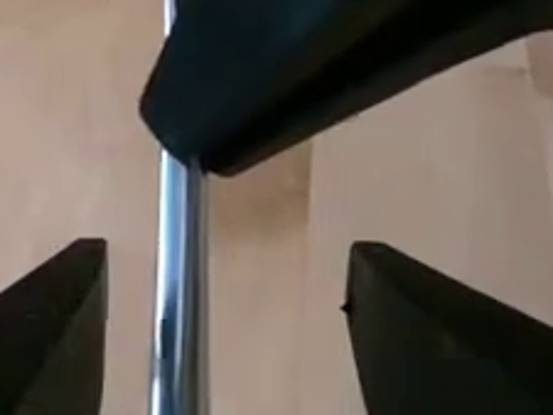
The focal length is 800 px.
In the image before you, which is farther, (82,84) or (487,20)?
(82,84)

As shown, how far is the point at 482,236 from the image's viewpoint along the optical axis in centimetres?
31.1

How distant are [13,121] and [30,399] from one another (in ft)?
0.81

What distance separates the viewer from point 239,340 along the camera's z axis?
267mm

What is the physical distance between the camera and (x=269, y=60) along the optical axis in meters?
0.12

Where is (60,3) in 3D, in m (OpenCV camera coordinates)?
(-0.095, -0.090, 0.334)

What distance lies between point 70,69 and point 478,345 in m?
0.27

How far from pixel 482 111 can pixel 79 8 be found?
0.18 metres

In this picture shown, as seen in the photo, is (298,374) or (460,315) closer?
(460,315)

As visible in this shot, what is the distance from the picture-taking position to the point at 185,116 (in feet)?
0.40

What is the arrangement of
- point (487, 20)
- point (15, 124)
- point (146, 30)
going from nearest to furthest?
point (487, 20) < point (15, 124) < point (146, 30)

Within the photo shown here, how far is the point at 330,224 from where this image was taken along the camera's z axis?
0.984 feet

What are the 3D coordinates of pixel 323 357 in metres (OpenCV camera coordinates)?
(0.014, 0.048, 0.270)

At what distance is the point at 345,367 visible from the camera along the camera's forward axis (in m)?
0.27

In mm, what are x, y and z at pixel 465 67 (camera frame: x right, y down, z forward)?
(80, -61, 360)

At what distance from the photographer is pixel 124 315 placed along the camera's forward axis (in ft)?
0.86

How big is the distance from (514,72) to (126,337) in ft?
0.69

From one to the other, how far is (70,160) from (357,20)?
20.0 cm

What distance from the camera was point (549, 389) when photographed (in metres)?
0.07

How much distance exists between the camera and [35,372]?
68mm

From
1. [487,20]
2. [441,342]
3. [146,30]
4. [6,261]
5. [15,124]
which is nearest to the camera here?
[441,342]
